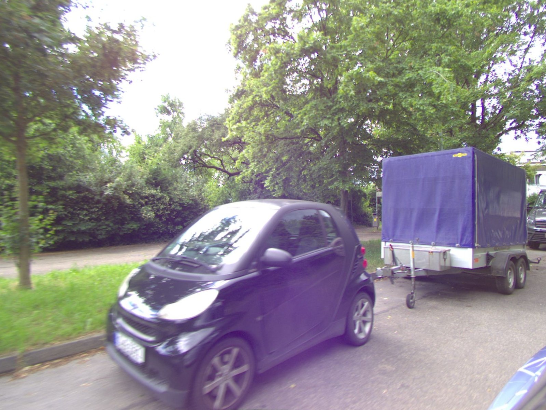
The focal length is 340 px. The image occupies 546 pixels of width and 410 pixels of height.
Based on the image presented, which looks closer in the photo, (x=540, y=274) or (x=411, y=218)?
(x=411, y=218)

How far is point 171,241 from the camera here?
352 cm

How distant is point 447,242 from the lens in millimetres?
5752

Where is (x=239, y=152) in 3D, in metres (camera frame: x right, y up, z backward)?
(-1.02, 1.52, -10.22)

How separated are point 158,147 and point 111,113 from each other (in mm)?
15576

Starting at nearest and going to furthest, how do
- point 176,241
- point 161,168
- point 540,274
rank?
point 176,241 → point 540,274 → point 161,168

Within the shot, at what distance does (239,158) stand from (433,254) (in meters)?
6.30

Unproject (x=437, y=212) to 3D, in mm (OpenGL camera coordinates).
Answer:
(2787, -118, -5874)

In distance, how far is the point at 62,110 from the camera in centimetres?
581

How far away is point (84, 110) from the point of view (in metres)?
5.93

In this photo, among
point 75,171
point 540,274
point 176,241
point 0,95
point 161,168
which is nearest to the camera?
point 176,241

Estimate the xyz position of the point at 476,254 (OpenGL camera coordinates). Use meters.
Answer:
(3.17, -0.74, -5.46)

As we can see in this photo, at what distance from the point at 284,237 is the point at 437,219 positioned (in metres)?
2.82

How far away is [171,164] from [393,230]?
16.7 m

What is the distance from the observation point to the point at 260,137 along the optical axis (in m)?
8.91

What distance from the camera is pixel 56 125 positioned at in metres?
5.52

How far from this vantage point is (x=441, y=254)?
5.40 metres

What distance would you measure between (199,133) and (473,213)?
14.8 meters

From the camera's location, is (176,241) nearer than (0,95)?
Yes

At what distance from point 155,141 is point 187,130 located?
565cm

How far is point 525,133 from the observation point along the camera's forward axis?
21563 mm

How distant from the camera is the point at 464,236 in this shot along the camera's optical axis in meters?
5.56
